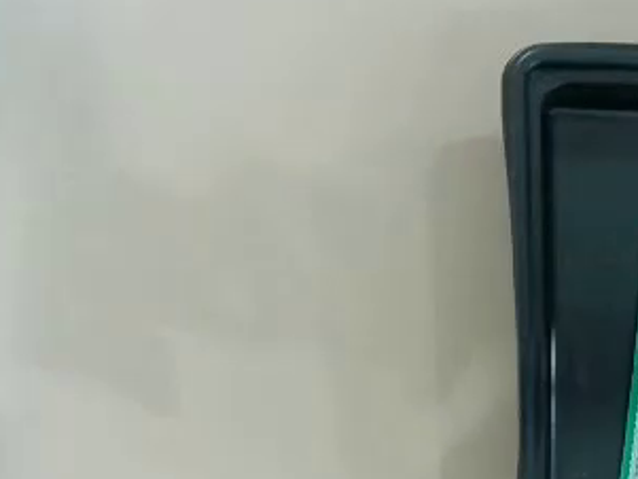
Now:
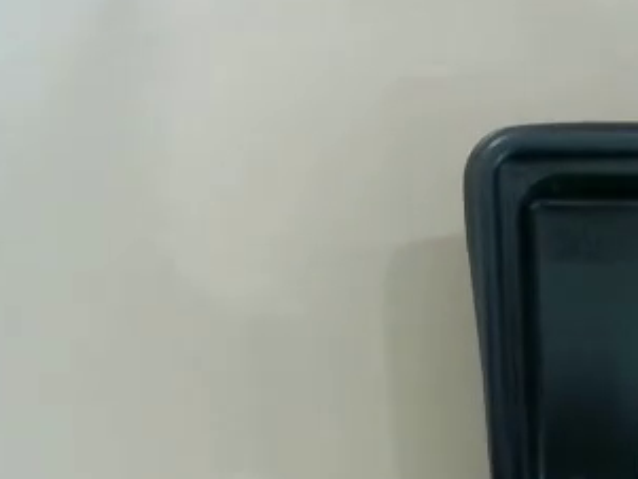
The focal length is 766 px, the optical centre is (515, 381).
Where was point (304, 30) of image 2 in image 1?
out of view
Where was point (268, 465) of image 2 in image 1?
[321, 327]
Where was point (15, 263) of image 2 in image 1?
[105, 157]
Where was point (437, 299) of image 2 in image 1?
[470, 188]
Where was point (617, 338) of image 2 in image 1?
[616, 223]
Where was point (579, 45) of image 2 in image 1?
out of view
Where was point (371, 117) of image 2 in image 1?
[420, 41]
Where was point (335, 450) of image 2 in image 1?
[380, 314]
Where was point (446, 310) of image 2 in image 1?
[476, 197]
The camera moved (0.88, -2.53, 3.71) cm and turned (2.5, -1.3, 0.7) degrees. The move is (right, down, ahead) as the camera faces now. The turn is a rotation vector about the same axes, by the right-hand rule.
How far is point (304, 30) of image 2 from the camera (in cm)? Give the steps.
In image 1: out of view, so can't triangulate
Estimated depth ≈ 15.1 cm
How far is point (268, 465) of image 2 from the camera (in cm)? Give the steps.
In image 1: (321, 327)
Lens distortion: too large to triangulate
Estimated depth ≈ 17.5 cm
